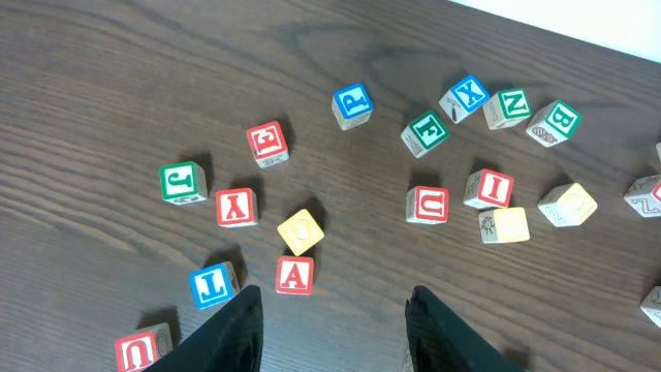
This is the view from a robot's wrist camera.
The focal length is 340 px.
**Could the gripper sweep through the whole right half of the photo and hit the blue-lettered cube located at (214, 282)?**
no

**To slide the blue-lettered cube located at (214, 282) toward the centre of the photo, which side of it should I push, right or left?**
left

